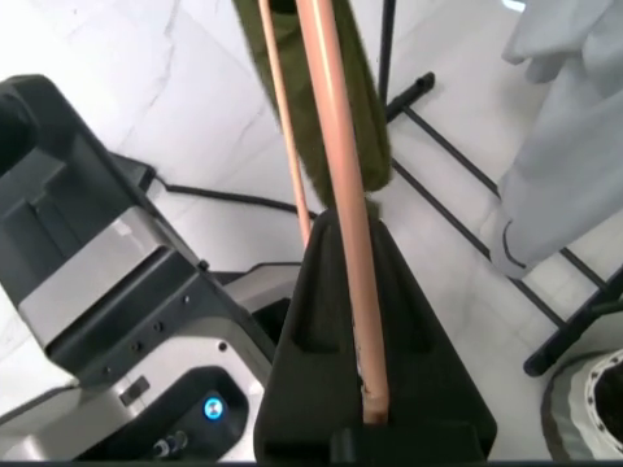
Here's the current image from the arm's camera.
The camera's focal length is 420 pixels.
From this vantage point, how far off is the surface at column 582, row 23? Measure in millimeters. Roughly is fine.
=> 538
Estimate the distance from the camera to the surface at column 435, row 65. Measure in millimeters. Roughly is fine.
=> 1234
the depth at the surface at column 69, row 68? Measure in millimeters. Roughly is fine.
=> 1328
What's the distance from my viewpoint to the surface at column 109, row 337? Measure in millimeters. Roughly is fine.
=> 377
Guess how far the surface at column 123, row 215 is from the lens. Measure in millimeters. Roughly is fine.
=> 381
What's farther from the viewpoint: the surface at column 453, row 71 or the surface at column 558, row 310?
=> surface at column 453, row 71
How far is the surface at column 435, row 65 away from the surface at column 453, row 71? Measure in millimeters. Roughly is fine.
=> 56
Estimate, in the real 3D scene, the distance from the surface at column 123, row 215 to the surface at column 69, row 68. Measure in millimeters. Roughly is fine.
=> 1234
